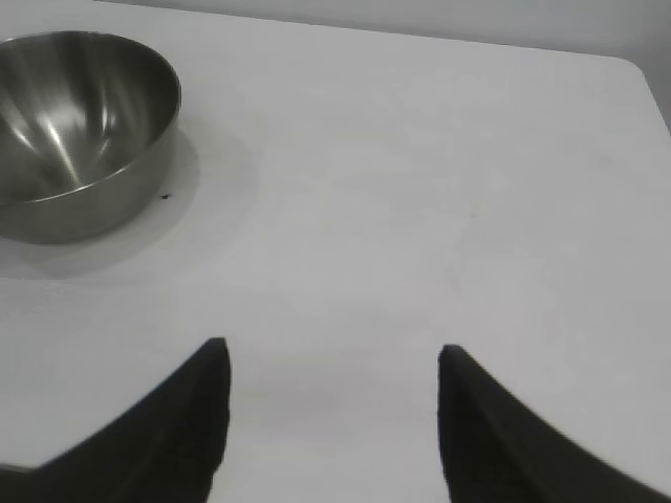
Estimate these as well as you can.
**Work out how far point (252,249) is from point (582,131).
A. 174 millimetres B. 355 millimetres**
B.

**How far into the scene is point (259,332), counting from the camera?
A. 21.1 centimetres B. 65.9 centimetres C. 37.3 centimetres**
C.

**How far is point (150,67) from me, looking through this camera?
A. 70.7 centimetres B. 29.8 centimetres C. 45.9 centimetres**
C.

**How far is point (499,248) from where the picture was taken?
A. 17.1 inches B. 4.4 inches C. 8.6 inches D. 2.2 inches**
A.

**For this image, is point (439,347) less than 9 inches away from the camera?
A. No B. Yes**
A.

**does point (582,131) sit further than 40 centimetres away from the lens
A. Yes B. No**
A.

